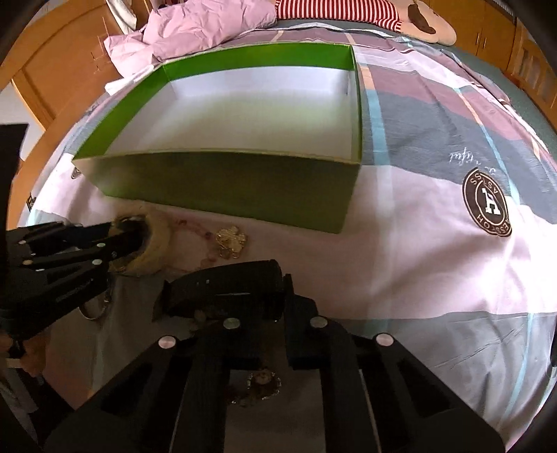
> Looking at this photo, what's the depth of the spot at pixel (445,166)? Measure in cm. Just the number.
16.2
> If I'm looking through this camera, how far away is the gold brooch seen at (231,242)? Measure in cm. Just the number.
14.8
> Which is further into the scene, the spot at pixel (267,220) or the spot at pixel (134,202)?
spot at pixel (134,202)
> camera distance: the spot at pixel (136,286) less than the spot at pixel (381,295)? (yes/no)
No.
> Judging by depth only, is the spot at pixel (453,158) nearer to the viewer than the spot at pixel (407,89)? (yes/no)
Yes.
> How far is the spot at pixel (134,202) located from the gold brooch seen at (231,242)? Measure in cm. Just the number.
12.9
